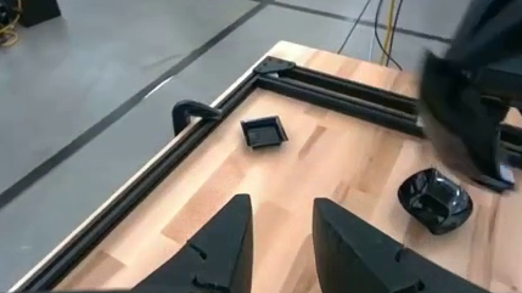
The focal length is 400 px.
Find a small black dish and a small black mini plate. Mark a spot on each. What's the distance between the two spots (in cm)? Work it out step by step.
Small black dish: at (435, 199), depth ≈ 48.7 cm
Small black mini plate: at (264, 130), depth ≈ 61.3 cm
Gap across the image ≈ 22.6 cm
Depth gap = 61.3 − 48.7 = 12.6 cm
Straight-line distance = √(gap across the image² + depth gap²) = √(22.6² + 12.6²) = 25.9 cm
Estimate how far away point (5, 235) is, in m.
1.533
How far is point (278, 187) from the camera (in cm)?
54.0
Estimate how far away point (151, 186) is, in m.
0.538
